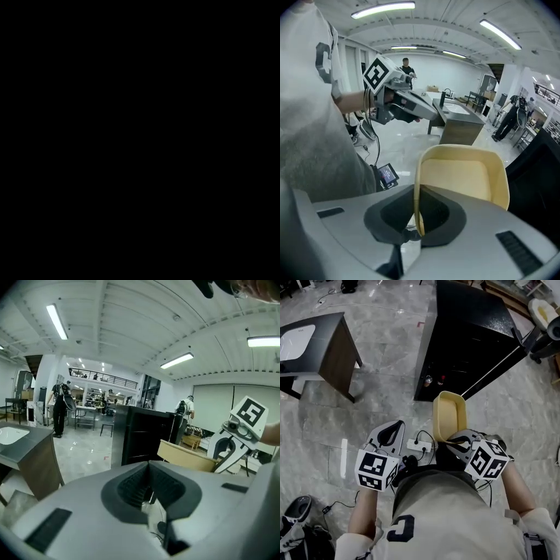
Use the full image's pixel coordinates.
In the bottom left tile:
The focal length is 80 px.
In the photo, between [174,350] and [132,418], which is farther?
[174,350]

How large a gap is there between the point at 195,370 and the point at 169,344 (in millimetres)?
1685

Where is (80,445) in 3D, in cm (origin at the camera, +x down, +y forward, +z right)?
(59.5, 171.3, -141.2)

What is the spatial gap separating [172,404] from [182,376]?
5.044ft

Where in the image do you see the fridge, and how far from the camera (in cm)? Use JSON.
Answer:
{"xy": [143, 435], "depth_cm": 64.8}

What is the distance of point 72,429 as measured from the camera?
7.849 ft

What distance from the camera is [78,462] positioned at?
1.203 metres

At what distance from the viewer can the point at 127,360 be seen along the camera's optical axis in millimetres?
2998

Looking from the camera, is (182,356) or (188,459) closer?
(188,459)

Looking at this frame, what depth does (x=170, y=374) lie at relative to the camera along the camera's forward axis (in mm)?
3583

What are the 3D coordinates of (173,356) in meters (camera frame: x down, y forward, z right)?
(-2.063, 2.146, 1.064)

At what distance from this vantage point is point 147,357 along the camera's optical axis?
2.597 meters

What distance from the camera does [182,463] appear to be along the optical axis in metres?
0.152

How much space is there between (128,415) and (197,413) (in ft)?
11.983

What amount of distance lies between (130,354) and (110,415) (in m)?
2.838

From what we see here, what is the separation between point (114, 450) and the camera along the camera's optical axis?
64.8 centimetres

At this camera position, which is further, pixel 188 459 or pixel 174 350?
pixel 174 350

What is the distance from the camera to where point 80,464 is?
1.164 metres
